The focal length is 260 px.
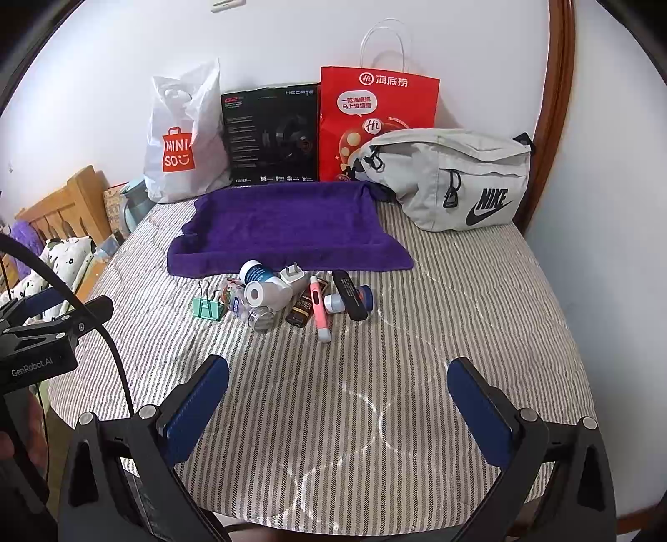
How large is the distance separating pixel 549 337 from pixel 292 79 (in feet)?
2.26

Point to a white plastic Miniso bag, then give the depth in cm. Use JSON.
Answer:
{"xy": [183, 138], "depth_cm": 39.5}

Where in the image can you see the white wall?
(291, 37)

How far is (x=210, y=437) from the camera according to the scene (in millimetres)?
210

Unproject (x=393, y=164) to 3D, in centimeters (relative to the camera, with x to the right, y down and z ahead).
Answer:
(9.5, -20.6, 40.3)

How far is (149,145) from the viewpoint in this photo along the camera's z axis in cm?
41.5

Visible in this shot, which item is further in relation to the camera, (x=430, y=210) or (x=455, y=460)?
(x=430, y=210)

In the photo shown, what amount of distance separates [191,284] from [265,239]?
0.474 feet

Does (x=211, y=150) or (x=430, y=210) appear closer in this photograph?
(x=430, y=210)

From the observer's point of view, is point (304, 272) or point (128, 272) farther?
point (128, 272)

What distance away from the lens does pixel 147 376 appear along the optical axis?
0.25 m

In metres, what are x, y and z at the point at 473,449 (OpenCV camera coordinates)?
(0.144, 0.176, 0.204)

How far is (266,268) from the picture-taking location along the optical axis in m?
0.34

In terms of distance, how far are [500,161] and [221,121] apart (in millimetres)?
586

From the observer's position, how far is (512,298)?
13.54 inches

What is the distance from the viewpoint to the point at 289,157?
502 millimetres

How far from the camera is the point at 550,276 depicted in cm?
51.9

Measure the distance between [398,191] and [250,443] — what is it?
0.43m

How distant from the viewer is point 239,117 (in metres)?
0.43
